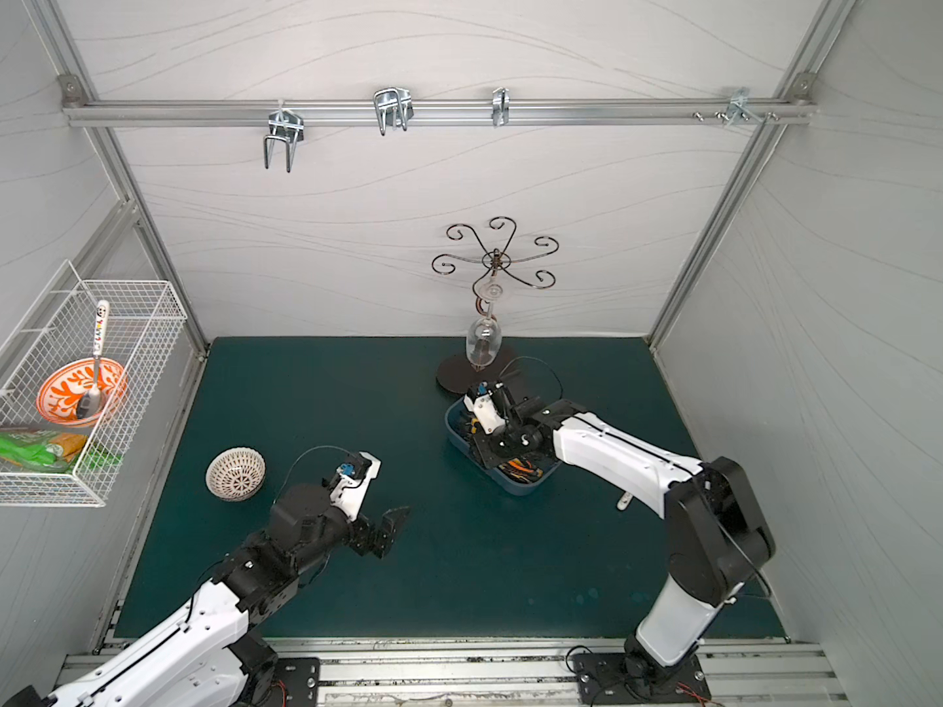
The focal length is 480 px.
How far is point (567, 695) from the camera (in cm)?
74.6
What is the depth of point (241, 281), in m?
1.137
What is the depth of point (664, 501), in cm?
49.0
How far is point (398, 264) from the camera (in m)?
1.121
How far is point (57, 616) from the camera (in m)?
0.755
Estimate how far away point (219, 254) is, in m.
1.072
